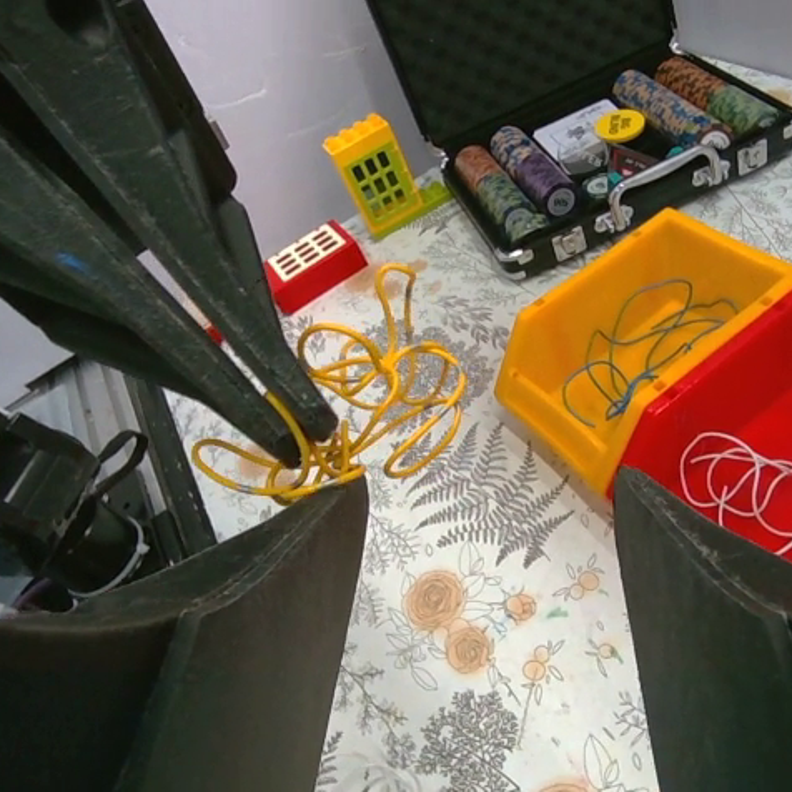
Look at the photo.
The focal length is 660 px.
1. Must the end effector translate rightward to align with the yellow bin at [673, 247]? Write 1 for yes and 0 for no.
1
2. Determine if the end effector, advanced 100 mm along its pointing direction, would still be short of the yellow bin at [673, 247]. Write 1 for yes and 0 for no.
1
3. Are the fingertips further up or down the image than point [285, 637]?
up
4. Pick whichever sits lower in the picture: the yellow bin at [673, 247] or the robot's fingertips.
the robot's fingertips
